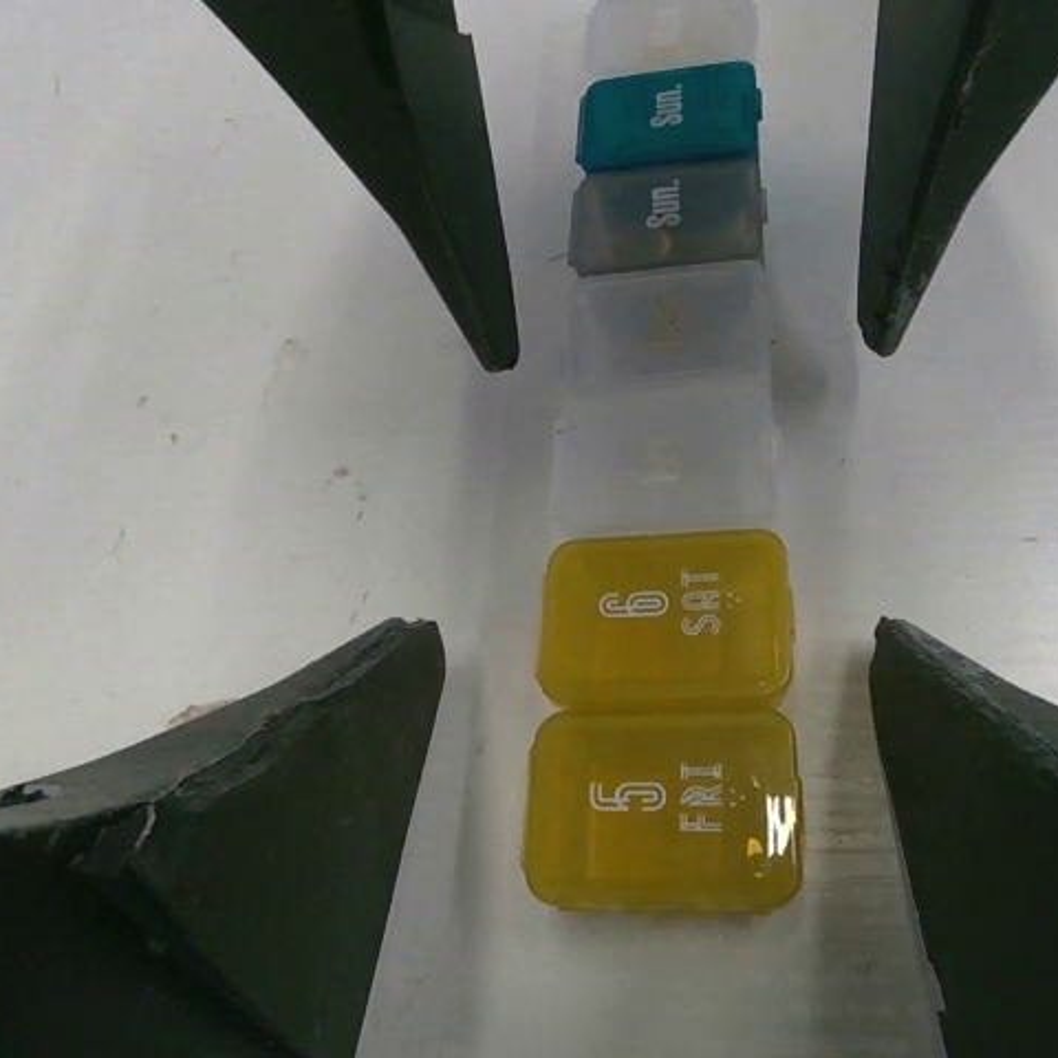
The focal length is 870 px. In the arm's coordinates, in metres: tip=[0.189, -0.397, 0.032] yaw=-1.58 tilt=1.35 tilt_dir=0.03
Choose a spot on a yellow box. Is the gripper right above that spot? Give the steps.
Yellow box: at (655, 814)
Where the gripper would land: (649, 642)
Error right in the image: about 0.003 m
Error up in the image: about -0.030 m
Image right, in the arm's axes = (cos(yaw), sin(yaw)) = (cos(-1.58), sin(-1.58)) = (-0.009, -1.000)
Image up, in the arm's axes = (-sin(yaw), cos(yaw)) = (1.000, -0.009)
Move = error right * image right + error up * image up = 0.003 * (-0.009, -1.000) + (-0.030) * (1.000, -0.009) = (-0.030, -0.003) m
New position = tip + move = (0.189, -0.397) + (-0.030, -0.003) = (0.159, -0.400) m
Distance to move = sqrt((-0.030)^2 + (-0.003)^2) = 0.030 m
Lined up (within 0.02 m)? 0.030 >= 0.02, so no
